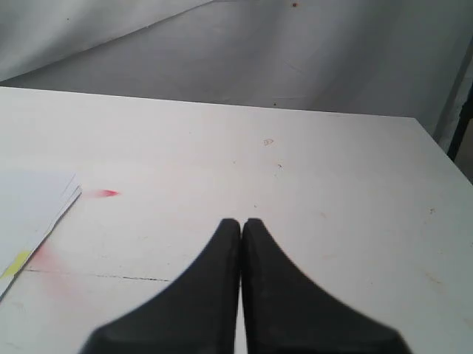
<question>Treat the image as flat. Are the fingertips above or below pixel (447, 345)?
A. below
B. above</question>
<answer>B</answer>
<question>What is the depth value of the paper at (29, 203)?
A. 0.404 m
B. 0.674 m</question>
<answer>A</answer>
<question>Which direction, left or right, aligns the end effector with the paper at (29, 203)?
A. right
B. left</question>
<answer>B</answer>
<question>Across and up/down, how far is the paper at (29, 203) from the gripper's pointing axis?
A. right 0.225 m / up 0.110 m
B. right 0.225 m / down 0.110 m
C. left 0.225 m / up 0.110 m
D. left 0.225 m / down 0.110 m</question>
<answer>D</answer>
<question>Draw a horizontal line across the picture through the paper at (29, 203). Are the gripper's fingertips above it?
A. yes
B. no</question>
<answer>B</answer>
